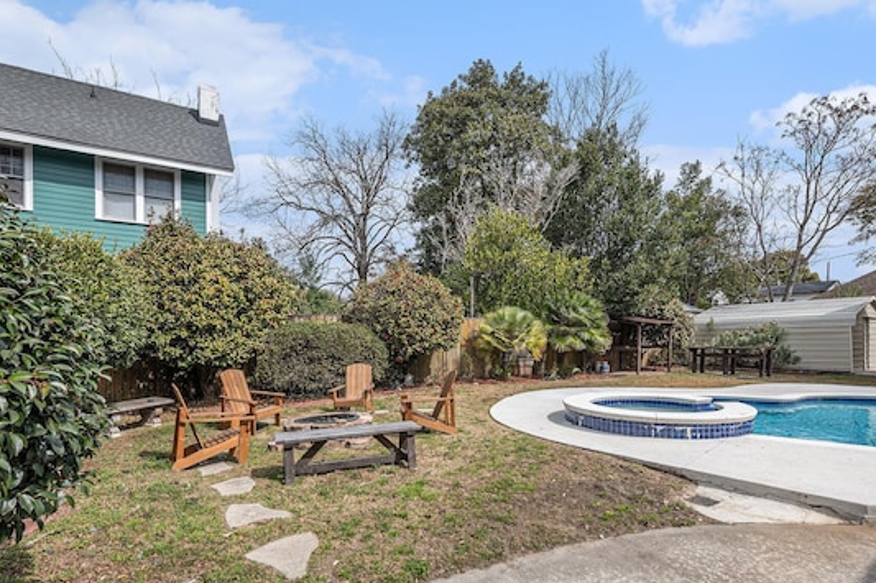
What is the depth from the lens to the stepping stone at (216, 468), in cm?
527.5
